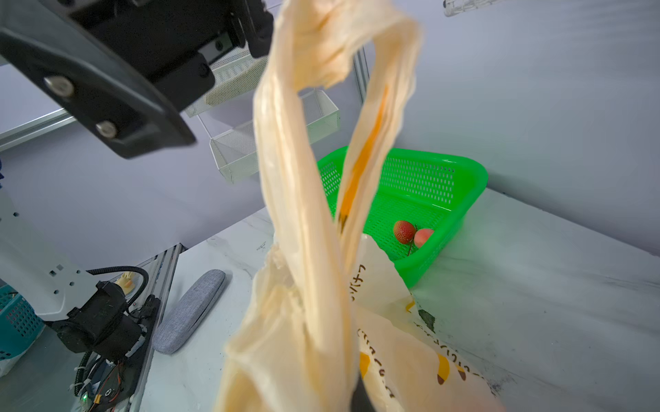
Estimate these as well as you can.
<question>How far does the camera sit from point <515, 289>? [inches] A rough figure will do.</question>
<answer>12 in.</answer>
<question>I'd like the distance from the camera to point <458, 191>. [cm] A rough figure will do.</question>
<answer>42 cm.</answer>
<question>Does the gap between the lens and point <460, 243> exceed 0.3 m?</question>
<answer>Yes.</answer>
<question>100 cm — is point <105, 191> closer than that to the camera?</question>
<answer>Yes.</answer>
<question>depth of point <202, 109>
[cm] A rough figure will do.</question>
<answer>51 cm.</answer>
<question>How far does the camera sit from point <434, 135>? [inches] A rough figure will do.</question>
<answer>22 in.</answer>
